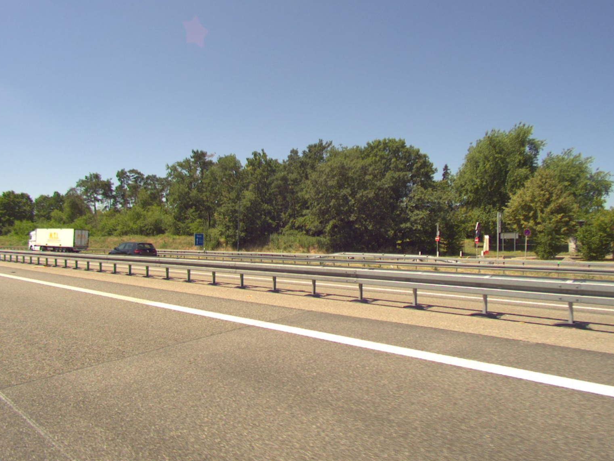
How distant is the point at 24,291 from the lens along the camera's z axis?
1073 cm

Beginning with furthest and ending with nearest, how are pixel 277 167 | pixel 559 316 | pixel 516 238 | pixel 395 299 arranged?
pixel 277 167 > pixel 516 238 > pixel 395 299 > pixel 559 316

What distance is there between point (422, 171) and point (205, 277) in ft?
140

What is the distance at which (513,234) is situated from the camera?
55593mm

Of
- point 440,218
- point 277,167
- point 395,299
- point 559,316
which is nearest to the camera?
point 559,316

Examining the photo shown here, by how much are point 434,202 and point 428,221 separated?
32.1ft

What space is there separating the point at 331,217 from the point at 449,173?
124 ft

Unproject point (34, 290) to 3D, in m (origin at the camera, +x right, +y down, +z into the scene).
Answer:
(-7.59, 1.62, 10.75)

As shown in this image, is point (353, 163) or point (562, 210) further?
point (353, 163)

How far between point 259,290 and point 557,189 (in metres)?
38.6

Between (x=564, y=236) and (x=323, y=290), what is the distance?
36677mm

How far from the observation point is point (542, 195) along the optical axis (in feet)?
130

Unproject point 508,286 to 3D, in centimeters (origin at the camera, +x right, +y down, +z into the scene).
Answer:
(344, 93, 709)

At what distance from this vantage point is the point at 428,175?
54248 mm

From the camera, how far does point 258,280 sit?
554 inches

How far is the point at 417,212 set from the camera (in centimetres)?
4898

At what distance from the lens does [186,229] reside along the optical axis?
7713cm

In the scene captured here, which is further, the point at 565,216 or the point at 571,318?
the point at 565,216

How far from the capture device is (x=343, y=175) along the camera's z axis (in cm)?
5140

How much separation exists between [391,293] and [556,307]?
3685mm

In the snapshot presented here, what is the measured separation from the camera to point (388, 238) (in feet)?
175

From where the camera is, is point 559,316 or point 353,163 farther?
point 353,163

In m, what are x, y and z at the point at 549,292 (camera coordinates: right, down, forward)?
(3.90, 0.97, 6.71)
